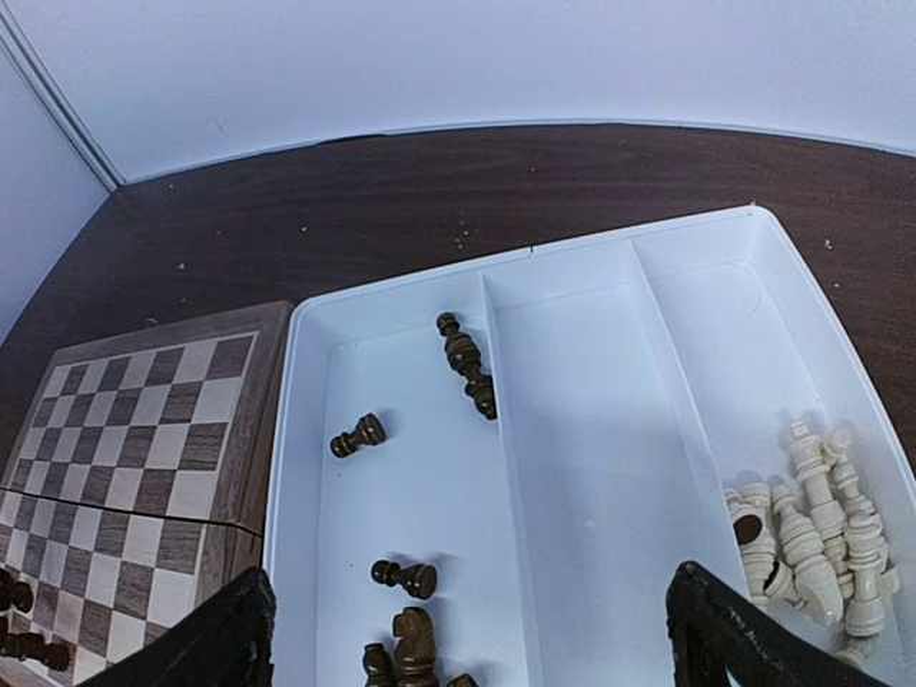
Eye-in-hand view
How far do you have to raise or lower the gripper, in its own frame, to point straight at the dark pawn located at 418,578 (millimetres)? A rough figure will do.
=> Move 77 millimetres down.
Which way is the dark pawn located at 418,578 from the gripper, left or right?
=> Confirmed: left.
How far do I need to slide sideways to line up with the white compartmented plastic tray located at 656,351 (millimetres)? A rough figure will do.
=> Around 92 millimetres to the right.
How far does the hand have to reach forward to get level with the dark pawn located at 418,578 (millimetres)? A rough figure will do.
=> 66 millimetres in the pointing direction.
